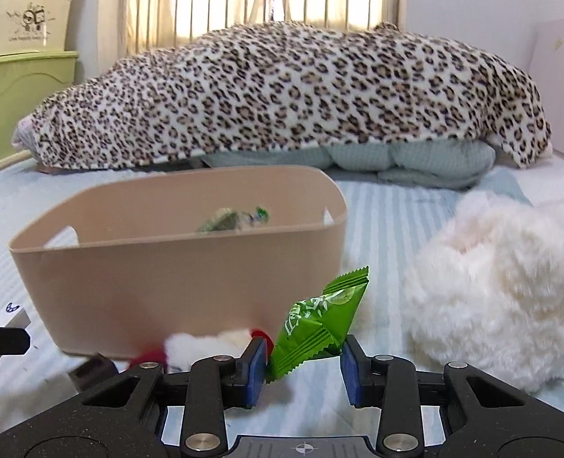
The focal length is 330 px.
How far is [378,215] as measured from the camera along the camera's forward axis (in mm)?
547

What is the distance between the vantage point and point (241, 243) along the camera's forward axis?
21.3cm

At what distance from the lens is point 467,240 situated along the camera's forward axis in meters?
0.287

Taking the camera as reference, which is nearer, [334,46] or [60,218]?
[60,218]

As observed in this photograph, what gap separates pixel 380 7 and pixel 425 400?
7.029 feet

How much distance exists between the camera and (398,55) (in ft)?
2.033

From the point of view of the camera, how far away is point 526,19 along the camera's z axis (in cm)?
92.7

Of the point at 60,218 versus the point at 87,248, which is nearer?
the point at 87,248

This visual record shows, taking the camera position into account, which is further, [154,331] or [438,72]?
[438,72]

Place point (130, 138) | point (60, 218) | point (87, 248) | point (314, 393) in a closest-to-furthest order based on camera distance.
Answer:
1. point (87, 248)
2. point (314, 393)
3. point (60, 218)
4. point (130, 138)

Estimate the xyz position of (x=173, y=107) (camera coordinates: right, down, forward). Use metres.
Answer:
(-0.261, -0.295, 0.738)

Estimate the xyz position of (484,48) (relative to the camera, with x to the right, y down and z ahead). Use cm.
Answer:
(80.7, -77.9, 105.7)

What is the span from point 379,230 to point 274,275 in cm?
30.9

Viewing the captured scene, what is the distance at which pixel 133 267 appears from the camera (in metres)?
0.212

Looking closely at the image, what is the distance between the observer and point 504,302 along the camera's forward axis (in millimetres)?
201

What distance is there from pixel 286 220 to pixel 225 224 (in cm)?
14.0

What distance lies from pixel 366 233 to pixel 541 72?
1.173m

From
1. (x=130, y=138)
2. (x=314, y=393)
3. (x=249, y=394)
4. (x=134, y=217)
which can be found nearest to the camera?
(x=249, y=394)

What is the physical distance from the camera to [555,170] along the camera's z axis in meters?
0.593

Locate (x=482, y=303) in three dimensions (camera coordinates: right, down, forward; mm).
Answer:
(146, 51, 209)

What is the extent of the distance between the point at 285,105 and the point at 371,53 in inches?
8.62

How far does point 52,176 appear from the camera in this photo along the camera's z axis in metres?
0.864

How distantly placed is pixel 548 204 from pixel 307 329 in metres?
0.608
